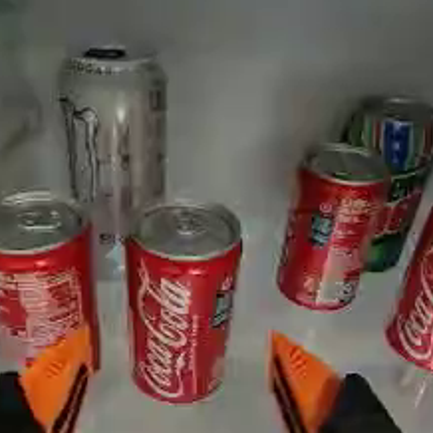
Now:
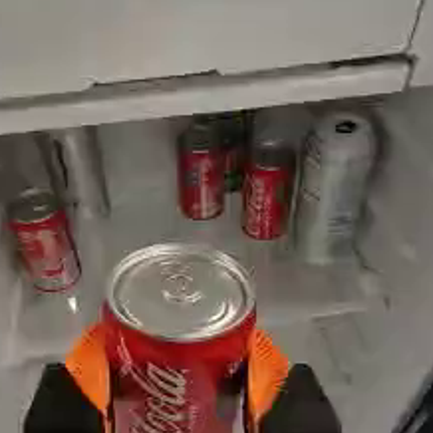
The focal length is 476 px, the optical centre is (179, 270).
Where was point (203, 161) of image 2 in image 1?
[346, 203]
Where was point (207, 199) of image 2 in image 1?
[332, 274]
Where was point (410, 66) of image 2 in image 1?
out of view
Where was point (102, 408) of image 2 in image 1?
moved
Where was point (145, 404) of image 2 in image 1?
moved
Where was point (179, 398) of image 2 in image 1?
moved
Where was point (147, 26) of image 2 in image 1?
out of view
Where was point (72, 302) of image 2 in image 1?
hidden
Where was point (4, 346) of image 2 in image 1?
out of view
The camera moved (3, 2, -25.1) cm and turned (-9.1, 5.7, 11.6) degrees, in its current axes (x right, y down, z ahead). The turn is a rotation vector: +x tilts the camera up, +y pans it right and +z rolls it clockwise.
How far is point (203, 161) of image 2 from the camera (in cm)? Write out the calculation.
In image 1: (346, 203)
Lens distortion: small
Corrected for the turn = (346, 203) rotated by (9.1, -5.7, -11.6) degrees = (276, 99)
Shift in x = 276 - 203 = 73 px
Pixels from centre = 276 - 179 = 97 px
Depth = (focal length × move right - pixels from centre × move ahead) / shift = (476 × 3 - 97 × (-25.1)) / 73 = (1428 - (-2434.7)) / 73 = 3862.7 / 73 = 52.9 cm
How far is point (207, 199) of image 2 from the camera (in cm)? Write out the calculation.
In image 1: (332, 274)
Lens distortion: small
Corrected for the turn = (332, 274) rotated by (9.1, -5.7, -11.6) degrees = (274, 173)
Shift in x = 274 - 207 = 67 px
Pixels from centre = 274 - 179 = 95 px
Depth = (focal length × move right - pixels from centre × move ahead) / shift = (476 × 3 - 95 × (-25.1)) / 67 = (1428 - (-2384.5)) / 67 = 3812.5 / 67 = 56.9 cm
